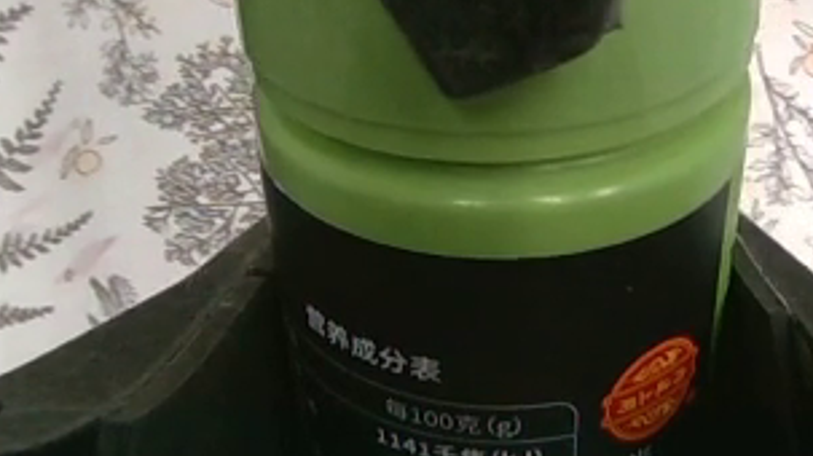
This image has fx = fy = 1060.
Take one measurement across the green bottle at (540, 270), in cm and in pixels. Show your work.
Physical size ≈ 4.5 cm
Edge pixels: (278, 287), (728, 258)
Apparent size = √((728 - 278)² + (287 - 258)²) = 451 px
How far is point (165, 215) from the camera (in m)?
0.30
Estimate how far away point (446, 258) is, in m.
0.09
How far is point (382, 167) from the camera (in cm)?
8.9
